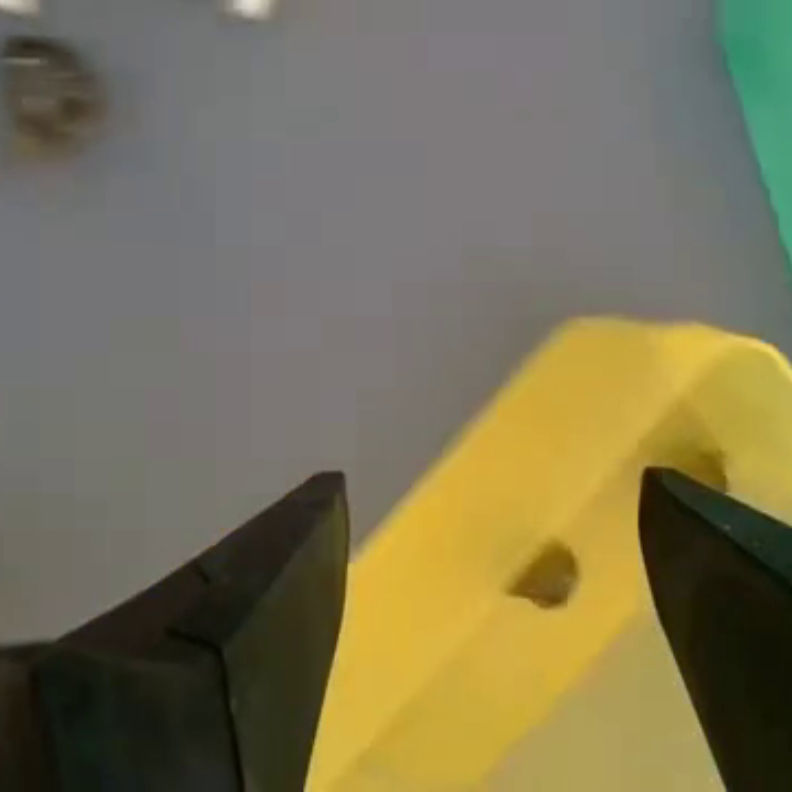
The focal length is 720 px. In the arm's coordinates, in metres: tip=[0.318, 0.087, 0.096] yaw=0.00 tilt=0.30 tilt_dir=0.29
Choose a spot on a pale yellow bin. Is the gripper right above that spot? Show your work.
Pale yellow bin: pixel (502, 694)
Going straight down, the gripper lands at: (359, 369)
Offset right in the picture ~ 0.051 m
Offset up in the picture ~ -0.126 m
Picture right, in the arm's axes = (cos(yaw), sin(yaw)) = (cos(0.00), sin(0.00)) = (1.000, 0.000)
Picture up, in the arm's axes = (-sin(yaw), cos(yaw)) = (0.000, 1.000)
Move = offset right * picture right + offset up * picture up = 0.051 * (1.000, 0.000) + (-0.126) * (0.000, 1.000) = (0.051, -0.126) m
Target = tip + move = (0.318, 0.087) + (0.051, -0.126) = (0.369, -0.039) m
Length of the move = sqrt(0.051**2 + (-0.126)**2) = 0.136 m
Lined up (within 0.02 m)? 0.136 >= 0.02, so no
